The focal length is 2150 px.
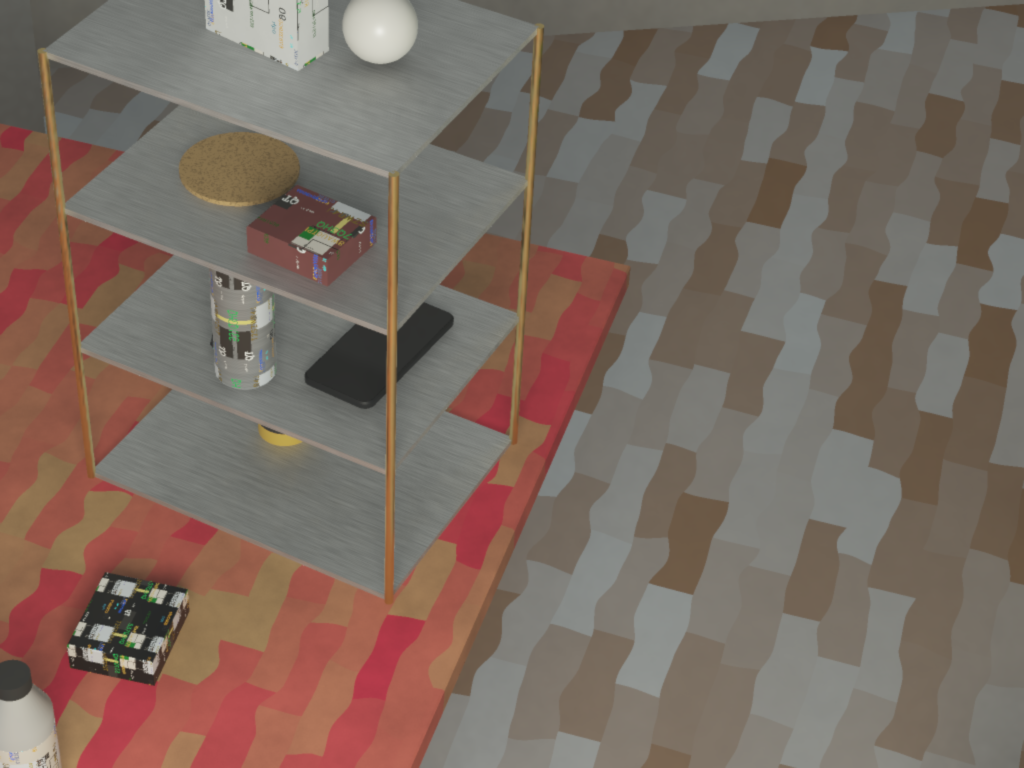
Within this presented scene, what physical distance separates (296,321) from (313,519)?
0.18m

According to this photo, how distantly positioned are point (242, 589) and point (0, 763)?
305 millimetres

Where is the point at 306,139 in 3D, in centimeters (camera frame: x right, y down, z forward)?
(-15.3, -18.2, 160.2)

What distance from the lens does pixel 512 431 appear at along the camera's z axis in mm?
2026

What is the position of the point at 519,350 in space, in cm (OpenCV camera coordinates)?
(0.7, -3.1, 195.9)

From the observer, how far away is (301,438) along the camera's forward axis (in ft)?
5.92

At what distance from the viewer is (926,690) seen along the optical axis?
9.270ft

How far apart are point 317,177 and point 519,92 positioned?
6.722 feet

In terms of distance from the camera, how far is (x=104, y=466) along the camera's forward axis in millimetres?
1981

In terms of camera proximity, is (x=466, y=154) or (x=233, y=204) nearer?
(x=233, y=204)

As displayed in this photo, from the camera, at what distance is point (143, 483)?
1.97 meters

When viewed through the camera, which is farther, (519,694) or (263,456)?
(519,694)

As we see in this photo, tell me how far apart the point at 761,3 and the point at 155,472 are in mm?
2335

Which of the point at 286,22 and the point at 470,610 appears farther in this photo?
the point at 470,610

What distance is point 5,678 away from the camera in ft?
5.28

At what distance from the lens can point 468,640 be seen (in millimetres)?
1860

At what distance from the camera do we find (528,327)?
216.8cm
